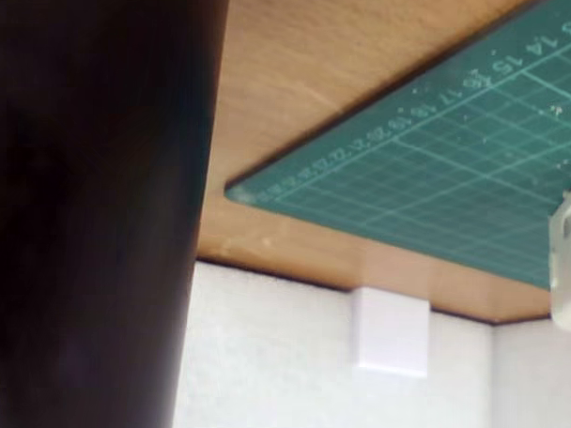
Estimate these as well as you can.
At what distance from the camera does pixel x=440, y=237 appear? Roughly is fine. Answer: Estimated at 42 cm.
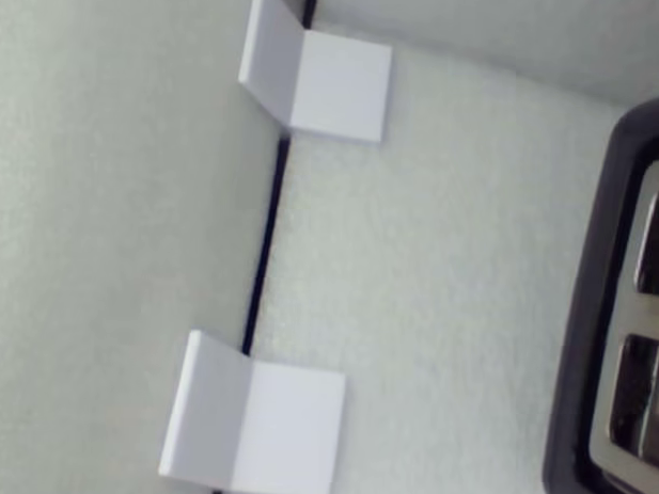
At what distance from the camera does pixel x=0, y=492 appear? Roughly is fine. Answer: Estimated at 33 cm.
